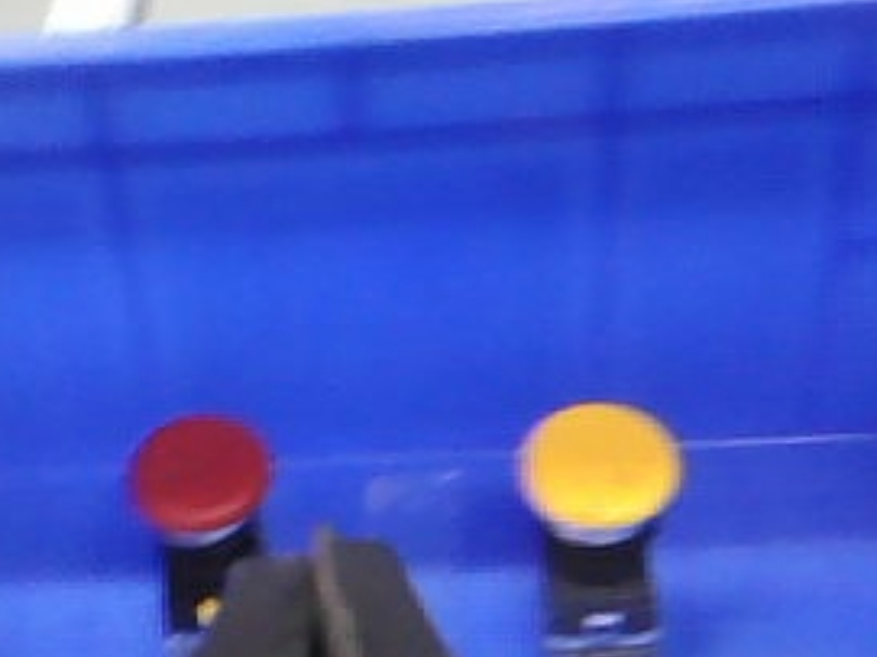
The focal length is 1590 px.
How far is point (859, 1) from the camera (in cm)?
40.8
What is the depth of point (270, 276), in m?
0.469
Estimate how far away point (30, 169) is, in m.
0.449
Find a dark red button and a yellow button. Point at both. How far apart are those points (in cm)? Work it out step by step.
Dark red button: at (205, 467), depth ≈ 42.3 cm
Yellow button: at (600, 464), depth ≈ 40.4 cm
Offset across the image ≈ 10.1 cm
Depth offset = 42.3 - 40.4 = 1.9 cm
Total distance = √(offset across the image² + depth offset²) = √(10.1² + 1.9²) = 10.3 cm
